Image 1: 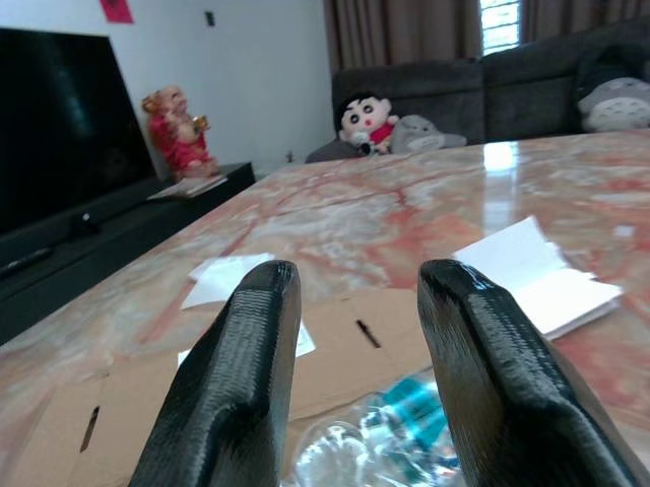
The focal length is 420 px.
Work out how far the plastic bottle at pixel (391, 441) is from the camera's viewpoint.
Depth: 22.2 cm.
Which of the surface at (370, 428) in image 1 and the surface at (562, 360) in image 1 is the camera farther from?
The surface at (370, 428) in image 1 is the farther one.
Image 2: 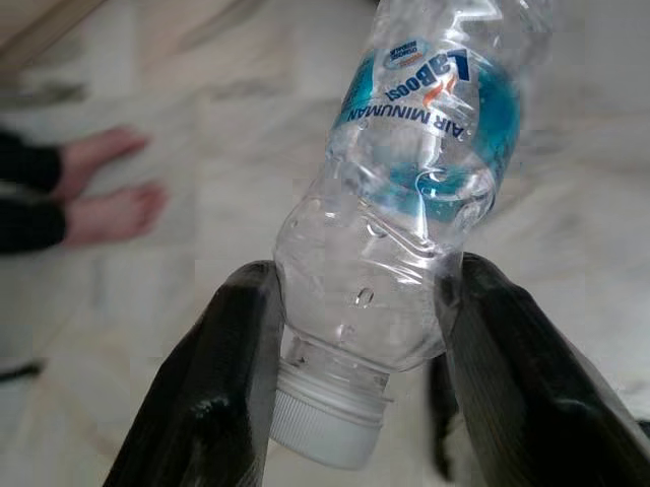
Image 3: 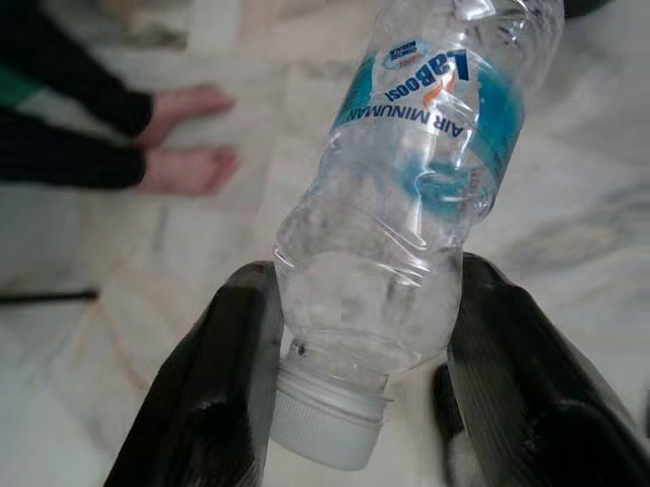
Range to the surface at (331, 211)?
The depth is 9.2 cm.
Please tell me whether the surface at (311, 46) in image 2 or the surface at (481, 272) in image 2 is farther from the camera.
The surface at (311, 46) in image 2 is more distant.
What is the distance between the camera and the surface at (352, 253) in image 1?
Roughly 47.6 cm.
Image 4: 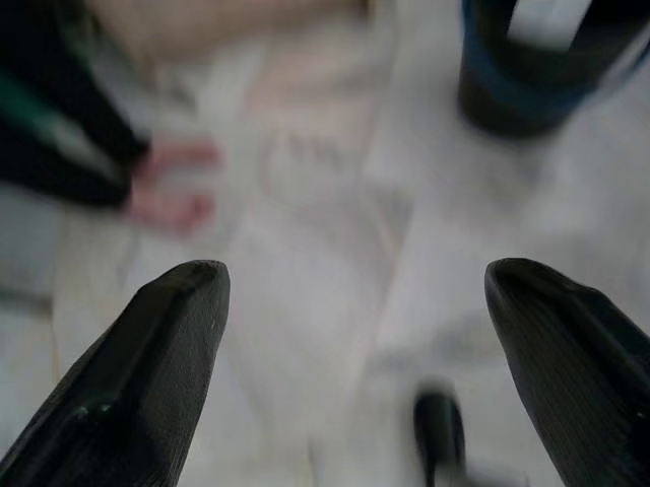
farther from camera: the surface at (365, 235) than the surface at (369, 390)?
yes
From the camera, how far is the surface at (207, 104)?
Looks like 94.9 cm.
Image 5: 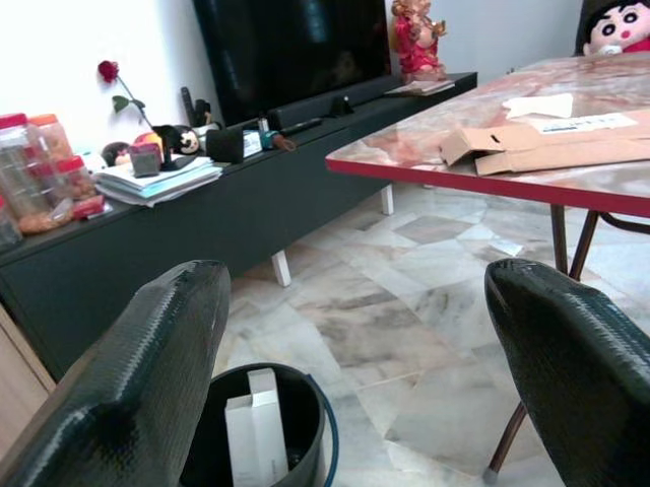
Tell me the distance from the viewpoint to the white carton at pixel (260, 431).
The white carton at pixel (260, 431) sits about 80.5 cm away.
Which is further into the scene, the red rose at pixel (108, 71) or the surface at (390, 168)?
the red rose at pixel (108, 71)
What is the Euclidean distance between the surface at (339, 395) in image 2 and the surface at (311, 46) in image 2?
Somewhere around 85.4 cm.
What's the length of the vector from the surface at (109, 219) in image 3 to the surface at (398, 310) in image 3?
About 89.3 cm, straight-line.
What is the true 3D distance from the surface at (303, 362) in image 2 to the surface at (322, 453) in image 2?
Roughly 2.0 cm.
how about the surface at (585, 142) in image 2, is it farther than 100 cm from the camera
no
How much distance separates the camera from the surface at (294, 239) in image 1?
Approximately 54.7 cm.
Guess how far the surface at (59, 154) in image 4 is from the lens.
75.4 cm from the camera.
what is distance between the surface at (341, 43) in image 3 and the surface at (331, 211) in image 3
Around 81.5 cm, point to point.
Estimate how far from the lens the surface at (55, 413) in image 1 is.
Roughly 28.2 cm.
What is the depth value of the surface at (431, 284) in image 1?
That's 9.0 cm.
